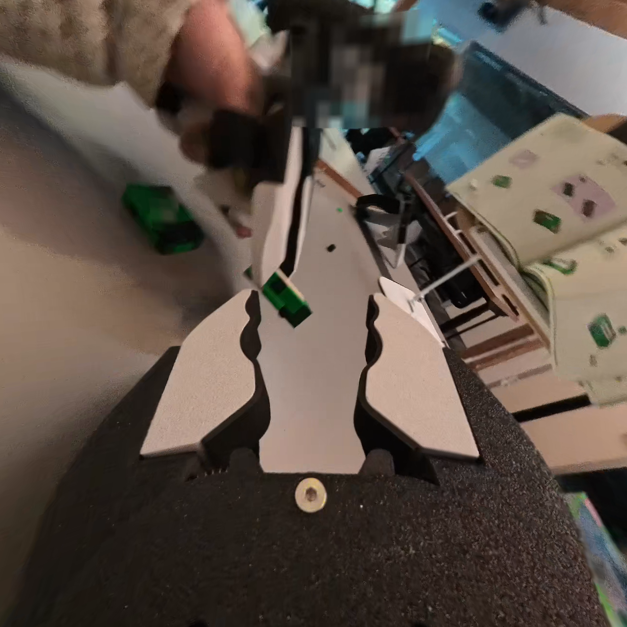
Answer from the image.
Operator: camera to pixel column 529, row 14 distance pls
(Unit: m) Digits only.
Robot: 3.69
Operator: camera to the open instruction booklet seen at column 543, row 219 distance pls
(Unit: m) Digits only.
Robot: 0.35
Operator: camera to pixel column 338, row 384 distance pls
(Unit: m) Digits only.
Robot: 0.25
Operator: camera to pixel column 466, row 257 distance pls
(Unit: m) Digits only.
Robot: 1.56
